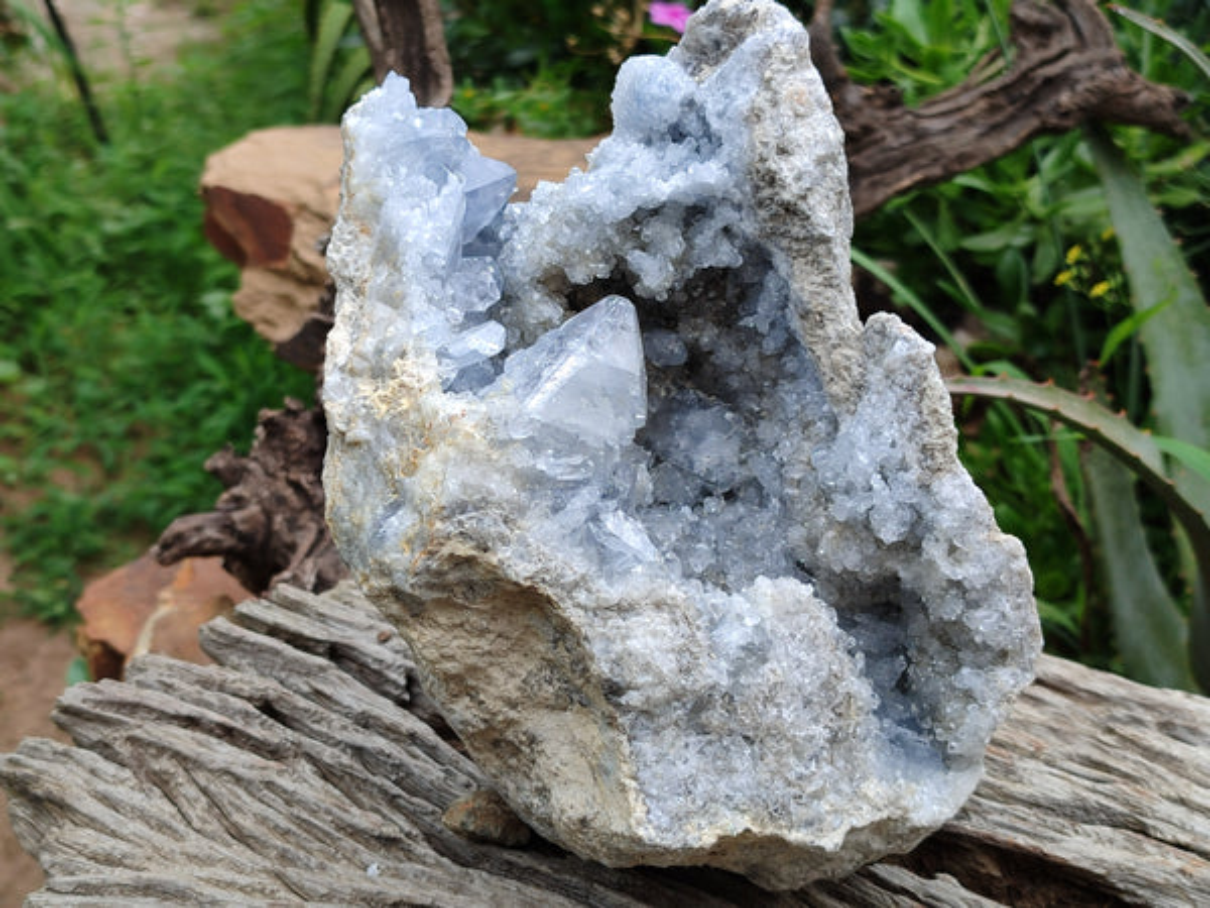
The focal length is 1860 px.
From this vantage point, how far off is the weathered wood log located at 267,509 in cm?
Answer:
82.6
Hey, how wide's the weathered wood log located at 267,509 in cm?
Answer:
8.2
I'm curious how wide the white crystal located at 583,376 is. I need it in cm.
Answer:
3.8
